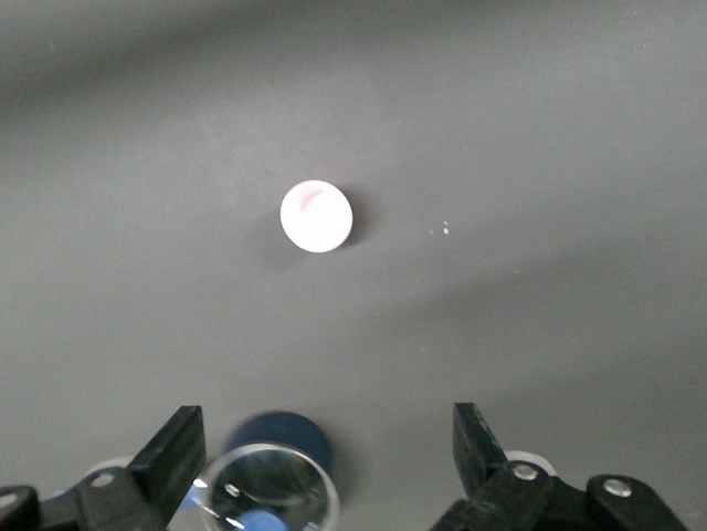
(1) Give the depth of the spot at (243, 287) relative to the camera.
1. 22.3in 2. 15.7in 3. 11.1in 4. 7.8in
Solution: 1
(2) How far away from the viewer does the spot at (633, 240) sit?
1. 8.6in 2. 22.1in 3. 13.8in
Solution: 2
(3) At what distance from the camera does the spot at (324, 277) appear?
1. 10.0in 2. 22.3in 3. 33.2in 4. 14.9in
Solution: 2
(4) Which is nearer to us in this shot, the spot at (222, 437) or the spot at (173, 137)?
1. the spot at (173, 137) 2. the spot at (222, 437)
Solution: 1
(5) From the camera's point of view, is the spot at (357, 220) more than 50in away?
1. No 2. Yes
Solution: 1
